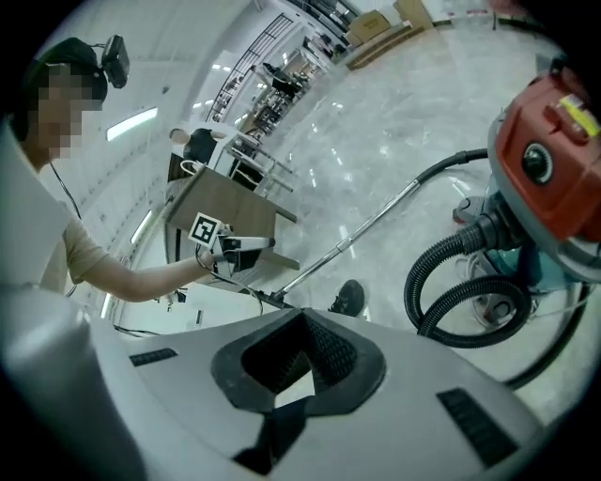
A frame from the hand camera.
> Camera distance of pixel (306,300)?
1. 72.9cm
2. 112.4cm
1.
> depth from camera for pixel (376,310)
1. 94.6cm
2. 45.2cm
2.
> How far off is pixel (225,160) from whoever took this picture?
1. 402.8cm
2. 53.3cm
3. 205.3cm
4. 104.6cm
4.
> What's the depth to pixel (267,231)?
1. 162.1cm
2. 84.0cm
3. 43.6cm
2.
> Estimate, in the real 3D scene, the distance from pixel (306,300) to pixel (293,187).
1. 111.3cm
2. 164.7cm
1.
> From this vantage point, how far off is pixel (293,187)?
1. 141.5cm
2. 71.8cm
3. 100.8cm
4. 198.6cm
1.
> I want to know how far pixel (331,280) is from the camera.
1. 94.9cm
2. 65.7cm
2.
> Give the depth of pixel (183,212) relative to the camera.
1. 52.4cm
2. 185.4cm
3. 98.6cm
4. 27.9cm
1.
